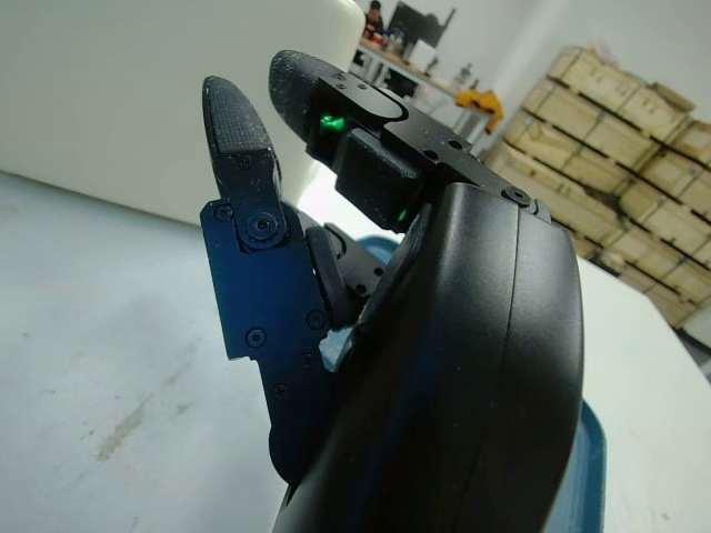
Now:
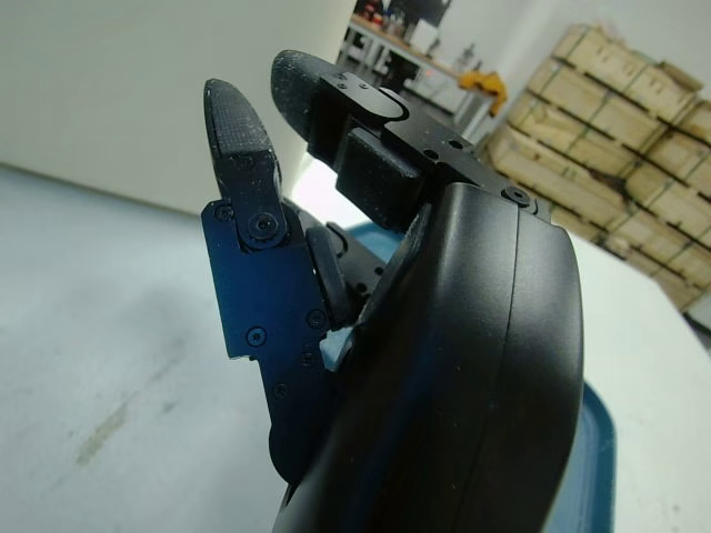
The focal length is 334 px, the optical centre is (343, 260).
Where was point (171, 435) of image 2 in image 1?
[185, 435]
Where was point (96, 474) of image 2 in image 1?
[115, 470]
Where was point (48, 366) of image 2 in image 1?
[70, 369]
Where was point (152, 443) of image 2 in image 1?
[167, 442]
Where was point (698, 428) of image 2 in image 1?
[687, 440]
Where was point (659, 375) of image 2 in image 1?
[649, 388]
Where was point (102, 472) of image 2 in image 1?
[121, 468]
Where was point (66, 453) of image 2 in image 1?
[87, 450]
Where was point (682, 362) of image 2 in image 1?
[673, 376]
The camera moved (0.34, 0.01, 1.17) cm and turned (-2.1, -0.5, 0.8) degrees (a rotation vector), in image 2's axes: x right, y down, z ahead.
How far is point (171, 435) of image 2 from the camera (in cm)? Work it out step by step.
In image 1: (185, 435)
Lens distortion: small
With the camera's turn undone = (185, 435) rotated by (2.1, 0.5, -0.8) degrees = (194, 421)
Disparity in x = 194 − 171 = 23 px
Pixels from centre = 194 − 343 = -149 px
Depth = (focal length × move right − pixels from centre × move ahead) / disparity = (334 × 0.34 − (-149) × 1.17) / 23 = (113.56 − (-174.33)) / 23 = 287.89 / 23 = 12.5 cm
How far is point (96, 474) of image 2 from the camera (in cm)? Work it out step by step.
In image 1: (115, 470)
Lens distortion: small
With the camera's turn undone = (115, 470) rotated by (2.1, 0.5, -0.8) degrees = (127, 455)
Disparity in x = 127 − 96 = 31 px
Pixels from centre = 127 − 343 = -216 px
Depth = (focal length × move right − pixels from centre × move ahead) / disparity = (334 × 0.34 − (-216) × 1.17) / 31 = (113.56 − (-252.72)) / 31 = 366.28 / 31 = 11.8 cm
